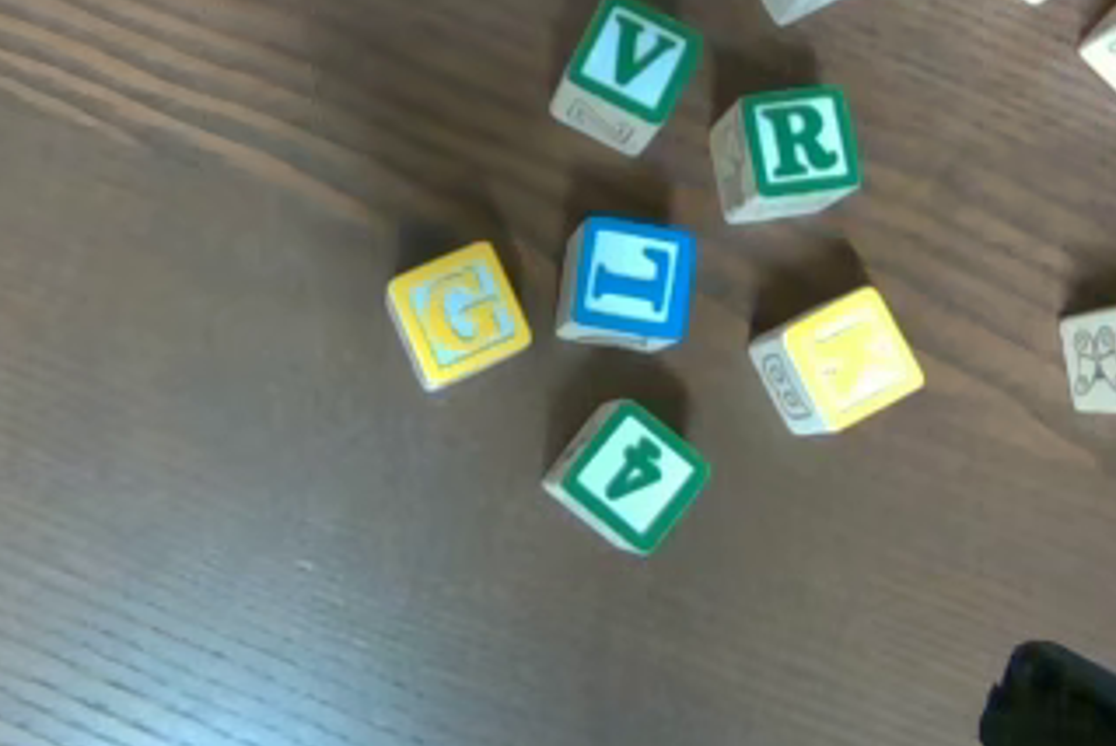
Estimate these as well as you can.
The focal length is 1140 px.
**Question:** is the cube seen at (627, 478) over 0.9 inches wide
[a] No
[b] Yes
**Answer:** [b]

**Question:** How far away from the viewer does the cube seen at (627, 478) sit?
[a] 6 inches
[b] 1 inch
[c] 12 inches
[d] 3 inches
**Answer:** [c]

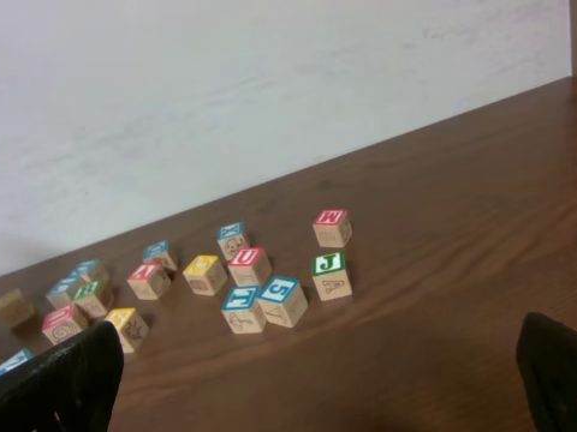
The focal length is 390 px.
**Question:** is the block seen at (283, 300) over 0.7 inches wide
[a] Yes
[b] No
**Answer:** [a]

**Question:** How far away from the viewer does the cube seen at (242, 311) sit?
[a] 9 inches
[b] 13 inches
**Answer:** [b]

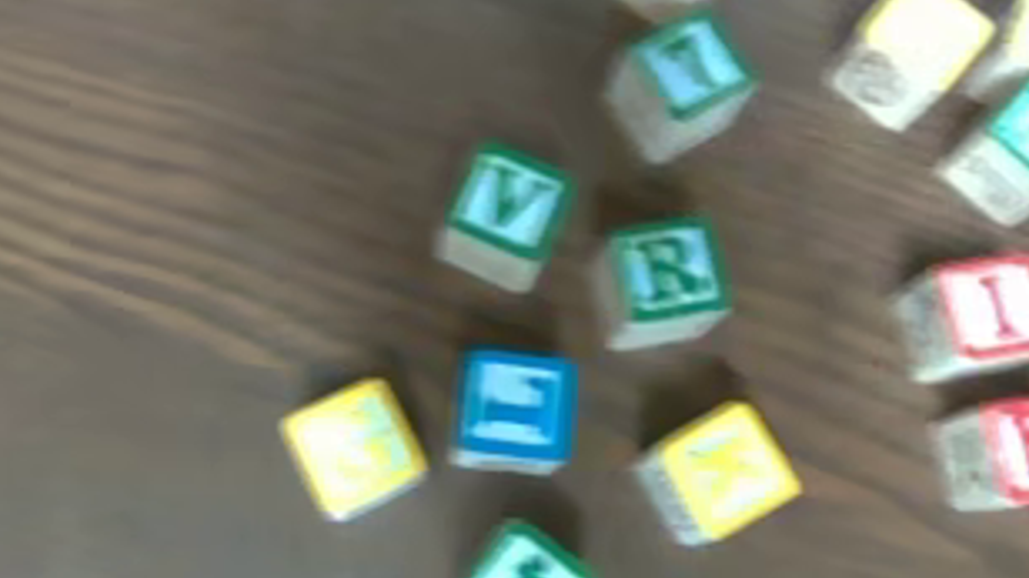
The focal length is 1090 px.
**Question:** is the blue block seen at (519, 385) over 3 inches wide
[a] No
[b] Yes
**Answer:** [a]

**Question:** How far away from the viewer does the plain yellow block seen at (349, 432) sit?
[a] 22 inches
[b] 12 inches
**Answer:** [b]

